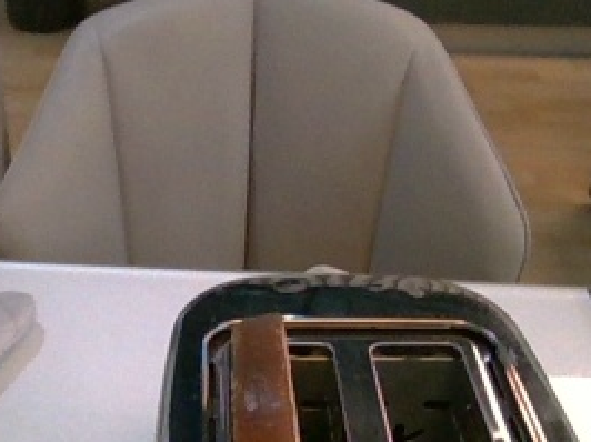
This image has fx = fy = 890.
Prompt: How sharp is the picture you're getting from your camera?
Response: Somewhat blurry and grainy

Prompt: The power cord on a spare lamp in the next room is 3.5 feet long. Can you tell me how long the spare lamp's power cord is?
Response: 3.5 feet

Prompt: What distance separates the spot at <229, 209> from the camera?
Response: It's roughly 0.918 metres from the lens.

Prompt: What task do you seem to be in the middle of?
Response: Putting bread in or taking it out of a toaster

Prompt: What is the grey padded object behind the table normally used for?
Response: Sitting on

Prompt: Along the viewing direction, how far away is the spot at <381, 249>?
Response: Maybe 0.918 metres.

